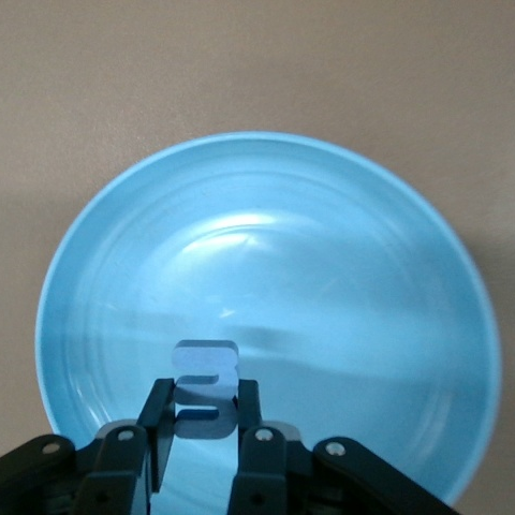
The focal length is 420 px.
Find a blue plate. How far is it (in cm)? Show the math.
Position in the image: (281, 246)
Endpoints: (48, 270), (497, 337)
Size in pixels = sqrt((497 - 48)**2 + (337 - 270)**2) = 454 px
True size ~ 18.9 cm
Distance = focal length * true size / size in pixels = 420 * 18.9 / 454 = 17.5 cm
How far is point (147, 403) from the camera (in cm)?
14.1
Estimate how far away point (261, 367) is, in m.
0.20
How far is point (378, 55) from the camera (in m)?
0.18
